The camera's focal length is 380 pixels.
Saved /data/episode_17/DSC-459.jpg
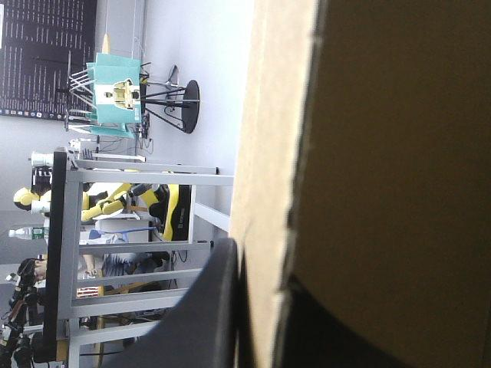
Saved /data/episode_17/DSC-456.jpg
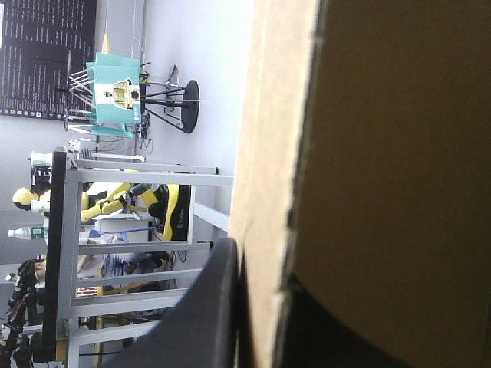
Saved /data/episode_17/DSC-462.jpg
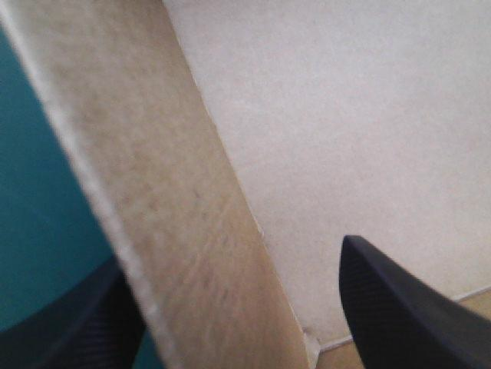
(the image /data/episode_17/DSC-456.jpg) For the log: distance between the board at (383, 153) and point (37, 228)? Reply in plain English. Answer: roughly 7.3 ft
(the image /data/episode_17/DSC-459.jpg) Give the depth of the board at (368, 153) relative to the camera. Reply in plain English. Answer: Roughly 0.3 ft.
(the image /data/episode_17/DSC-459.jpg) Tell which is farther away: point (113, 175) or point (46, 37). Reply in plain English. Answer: That's point (46, 37).
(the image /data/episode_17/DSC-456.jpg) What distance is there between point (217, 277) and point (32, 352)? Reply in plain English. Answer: Looks like 5.9 ft.
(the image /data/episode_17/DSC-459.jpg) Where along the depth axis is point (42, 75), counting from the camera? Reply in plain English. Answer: Roughly 15.3 ft from the viewpoint.
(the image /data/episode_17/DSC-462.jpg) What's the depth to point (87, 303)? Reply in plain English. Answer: Looks like 0.3 ft.
